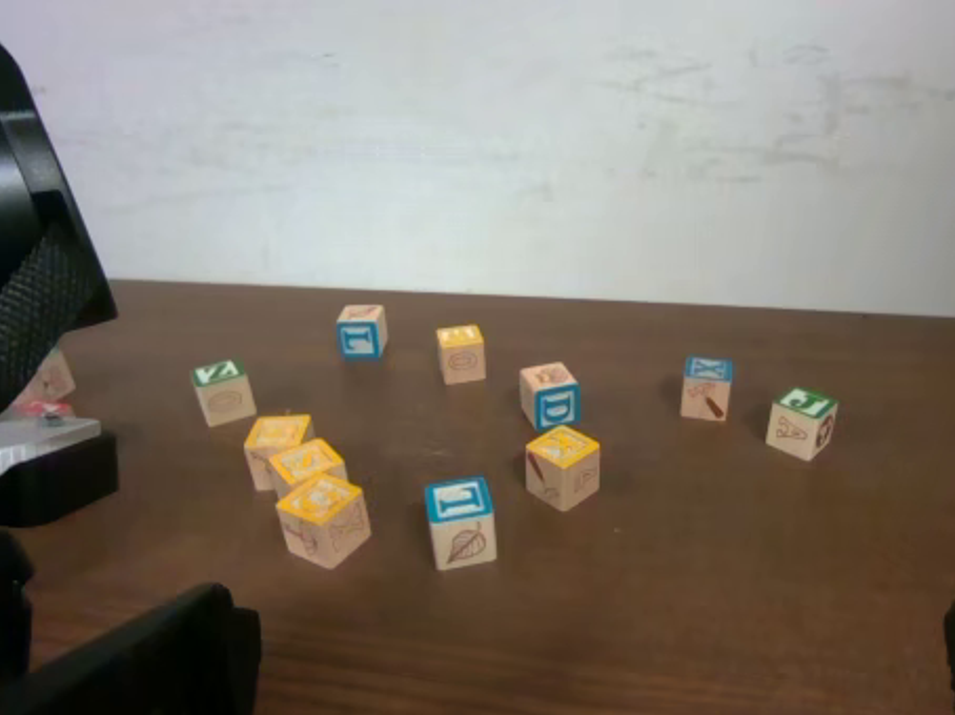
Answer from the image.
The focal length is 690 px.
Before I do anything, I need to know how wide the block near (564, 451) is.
3.9 centimeters

